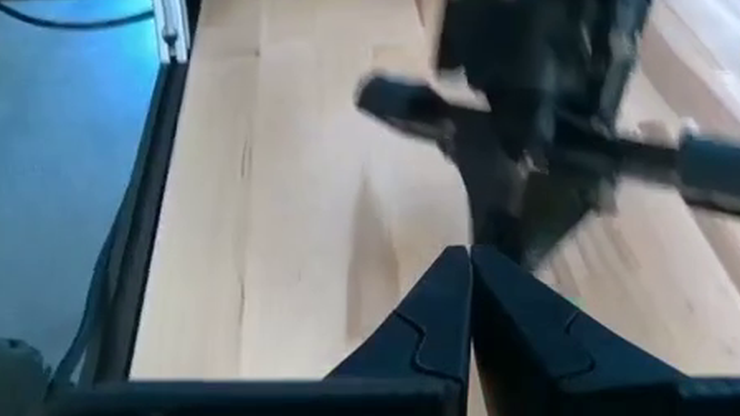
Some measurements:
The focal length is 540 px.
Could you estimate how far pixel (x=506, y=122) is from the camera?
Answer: 21.2 centimetres.
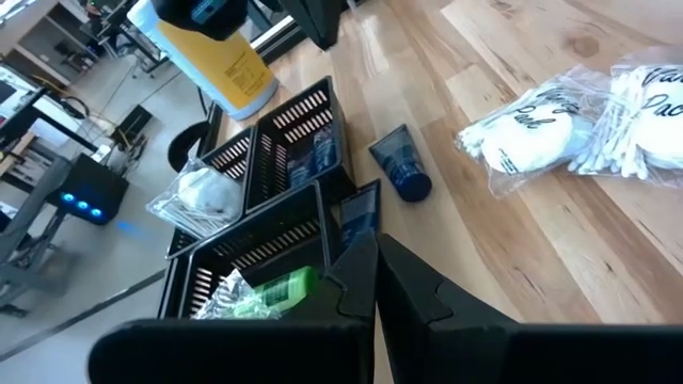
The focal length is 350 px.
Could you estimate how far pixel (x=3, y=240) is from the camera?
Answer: 271.5 centimetres.
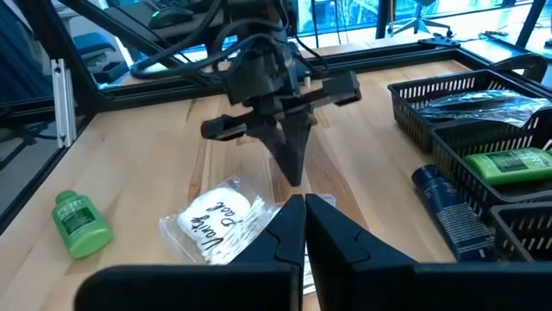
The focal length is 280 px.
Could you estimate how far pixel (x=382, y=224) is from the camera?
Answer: 27.6 centimetres.
